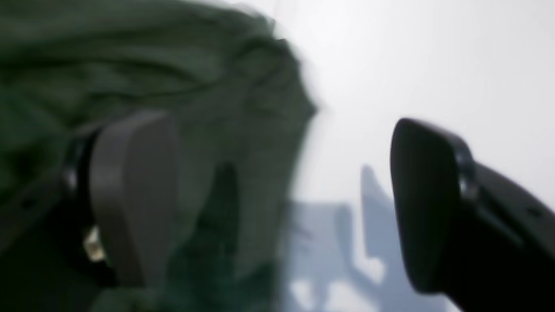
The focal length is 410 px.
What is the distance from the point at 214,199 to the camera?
21.5cm

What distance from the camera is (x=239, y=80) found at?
0.210 metres

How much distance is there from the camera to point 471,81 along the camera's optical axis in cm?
20.0

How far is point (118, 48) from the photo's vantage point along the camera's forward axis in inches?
8.16

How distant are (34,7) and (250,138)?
0.429 feet

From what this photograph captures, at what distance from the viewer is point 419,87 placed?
0.664 ft

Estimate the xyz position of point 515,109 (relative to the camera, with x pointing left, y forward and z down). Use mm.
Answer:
(-116, 198, -23)

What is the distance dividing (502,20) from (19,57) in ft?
0.764

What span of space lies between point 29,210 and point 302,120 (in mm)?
154

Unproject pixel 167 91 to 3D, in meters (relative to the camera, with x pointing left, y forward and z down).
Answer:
(0.057, 0.213, -0.033)

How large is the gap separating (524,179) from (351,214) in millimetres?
87

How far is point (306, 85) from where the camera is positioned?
8.17 inches

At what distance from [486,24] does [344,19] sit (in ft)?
0.223

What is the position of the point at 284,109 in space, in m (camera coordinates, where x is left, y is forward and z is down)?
(-0.003, 0.209, -0.024)

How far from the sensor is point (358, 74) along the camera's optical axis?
205 millimetres

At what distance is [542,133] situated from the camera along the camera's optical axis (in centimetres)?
19.8

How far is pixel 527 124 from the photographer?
0.198 m

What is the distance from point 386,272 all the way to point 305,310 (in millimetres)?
48
